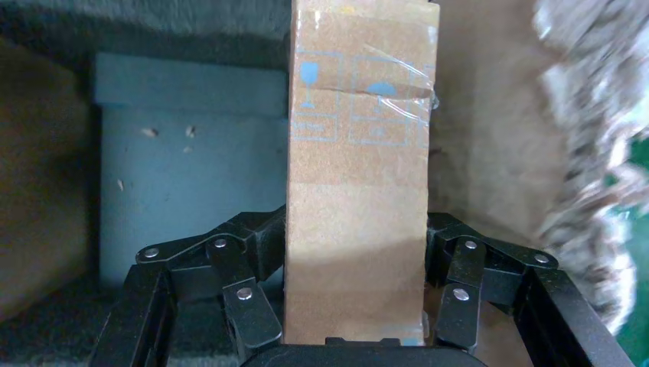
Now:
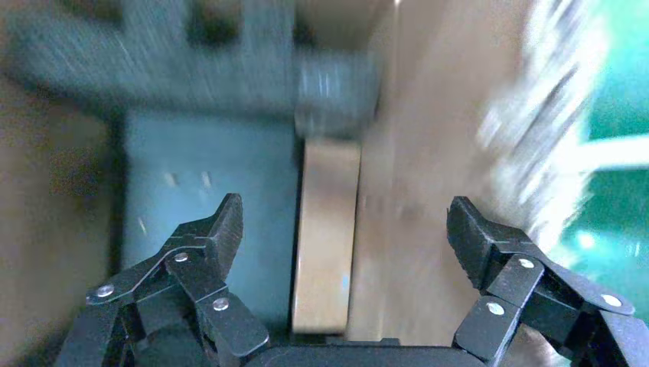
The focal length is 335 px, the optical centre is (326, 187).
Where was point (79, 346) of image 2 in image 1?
on the gripper
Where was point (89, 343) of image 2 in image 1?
on the gripper
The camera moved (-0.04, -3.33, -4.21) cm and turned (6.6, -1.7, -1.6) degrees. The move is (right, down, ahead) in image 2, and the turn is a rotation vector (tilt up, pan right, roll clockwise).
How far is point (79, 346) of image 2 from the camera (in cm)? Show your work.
In image 1: it moves with the camera, so can't triangulate
Estimated depth: about 7.3 cm
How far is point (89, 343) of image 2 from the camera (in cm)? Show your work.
In image 1: it moves with the camera, so can't triangulate
Estimated depth: about 7.3 cm
